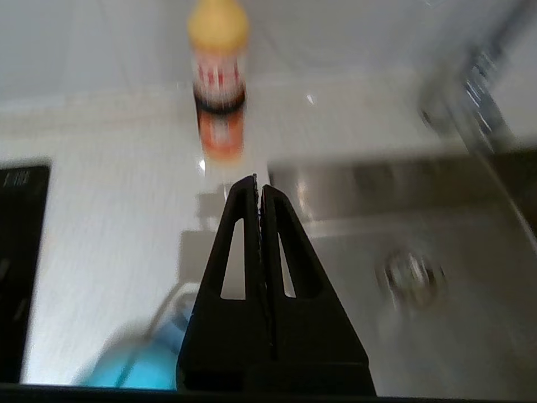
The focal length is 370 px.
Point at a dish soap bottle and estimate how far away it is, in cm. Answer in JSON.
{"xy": [217, 26], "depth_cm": 31.9}
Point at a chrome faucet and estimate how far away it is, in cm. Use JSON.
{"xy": [456, 104], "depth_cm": 49.0}
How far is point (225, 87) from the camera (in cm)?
37.2
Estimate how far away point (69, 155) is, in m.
0.502
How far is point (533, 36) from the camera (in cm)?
48.5
